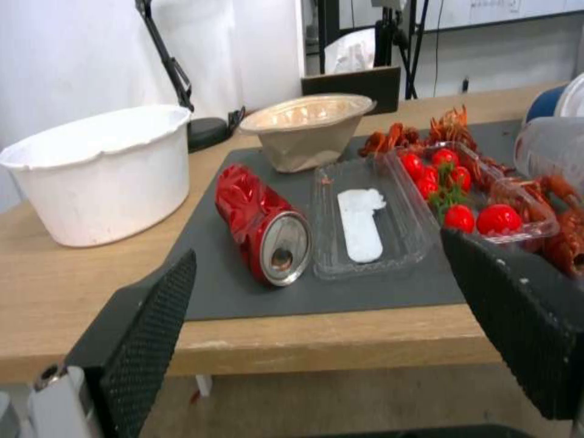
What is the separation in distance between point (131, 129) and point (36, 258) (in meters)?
0.209

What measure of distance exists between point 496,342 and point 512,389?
1208 millimetres

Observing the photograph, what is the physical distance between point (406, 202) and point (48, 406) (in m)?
0.313

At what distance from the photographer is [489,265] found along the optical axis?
87 mm

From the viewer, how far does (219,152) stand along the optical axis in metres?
0.614

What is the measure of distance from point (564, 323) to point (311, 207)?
0.306 metres

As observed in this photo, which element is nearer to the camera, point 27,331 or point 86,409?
point 86,409

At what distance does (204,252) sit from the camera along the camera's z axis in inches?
13.19

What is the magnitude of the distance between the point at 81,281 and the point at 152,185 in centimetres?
11.4

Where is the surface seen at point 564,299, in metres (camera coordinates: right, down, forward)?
(0.066, 0.014, 0.071)

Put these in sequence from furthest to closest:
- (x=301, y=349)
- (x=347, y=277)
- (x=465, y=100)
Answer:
(x=465, y=100), (x=347, y=277), (x=301, y=349)

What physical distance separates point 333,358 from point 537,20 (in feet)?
10.785

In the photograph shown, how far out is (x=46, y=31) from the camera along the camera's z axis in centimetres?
76.8

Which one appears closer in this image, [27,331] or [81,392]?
[81,392]

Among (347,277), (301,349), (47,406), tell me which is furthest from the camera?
(347,277)

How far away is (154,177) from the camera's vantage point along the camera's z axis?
14.87 inches

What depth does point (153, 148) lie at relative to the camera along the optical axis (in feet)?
1.182

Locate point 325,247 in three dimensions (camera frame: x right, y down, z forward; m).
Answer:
(0.035, 0.019, 0.300)

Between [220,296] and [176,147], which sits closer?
[220,296]

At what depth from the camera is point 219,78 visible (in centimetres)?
79.5

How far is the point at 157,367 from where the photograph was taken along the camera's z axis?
0.089 meters

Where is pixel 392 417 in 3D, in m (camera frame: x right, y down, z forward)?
(0.334, 0.480, 0.968)

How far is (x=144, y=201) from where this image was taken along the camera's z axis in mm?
378
